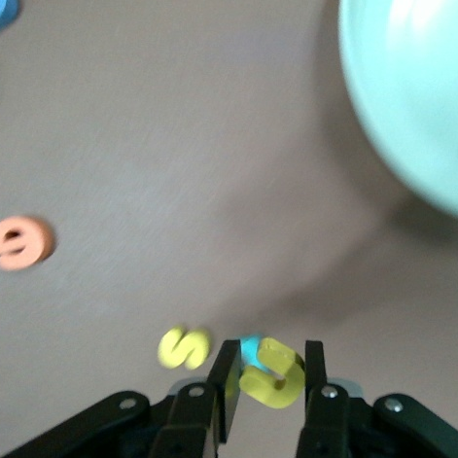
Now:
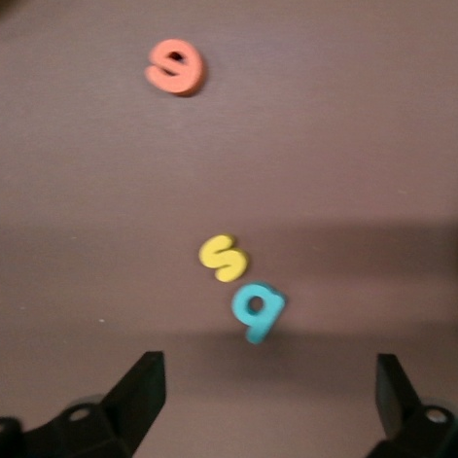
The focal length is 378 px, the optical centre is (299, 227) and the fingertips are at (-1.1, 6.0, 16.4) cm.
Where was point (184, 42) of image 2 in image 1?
[9, 218]
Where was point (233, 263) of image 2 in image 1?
[195, 344]
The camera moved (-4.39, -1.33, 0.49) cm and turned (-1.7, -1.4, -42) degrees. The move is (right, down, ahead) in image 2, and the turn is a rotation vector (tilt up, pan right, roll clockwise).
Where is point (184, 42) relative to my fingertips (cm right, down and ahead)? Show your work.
Same point in image 1: (9, 218)
Lens distortion: small
Without the rotation = (9, 218) rotated by (1.7, 1.4, 42) degrees = (103, 21)
Shift in x = 103 − 184 = -81 px
Pixels from centre = 103 − 299 = -196 px
Depth = (focal length × move right − pixels from centre × move ahead) ÷ shift = (378 × (-4.39) − (-196) × 0.49) ÷ (-81) = (-1659.42 − (-96.04)) ÷ (-81) = -1563.38 ÷ (-81) = 19.3 cm
Right of the camera ≈ -5.9 cm
Down from the camera ≈ -9.6 cm
From the fingertips = (right, down, depth) − fingertips = (-5.9, -9.6, 19.3) − (-1.1, 6.0, 16.4) = (-4.8, -15.6, 2.9) cm
Between the fingers? no
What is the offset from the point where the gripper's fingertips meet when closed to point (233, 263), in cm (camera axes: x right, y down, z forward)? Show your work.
Same point in image 1: (195, 344)
Lens distortion: small
Without the rotation = (195, 344) rotated by (1.7, 1.4, 42) degrees = (158, 237)
Shift in x = 158 − 233 = -75 px
Pixels from centre = 158 − 299 = -141 px
Depth = (focal length × move right − pixels from centre × move ahead) ÷ shift = (378 × (-4.39) − (-141) × 0.49) ÷ (-75) = (-1659.42 − (-69.09)) ÷ (-75) = -1590.33 ÷ (-75) = 21.2 cm
Right of the camera = (x − centre x) × depth ÷ focal length = (233 − 299) × 21.2 ÷ 378 = -3.7 cm
Down from the camera = (y − centre y) × depth ÷ focal length = (263 − 227) × 21.2 ÷ 378 = 2.0 cm
From the fingertips = (right, down, depth) − fingertips = (-3.7, 2.0, 21.2) − (-1.1, 6.0, 16.4) = (-2.6, -4.0, 4.8) cm
Between the fingers? no
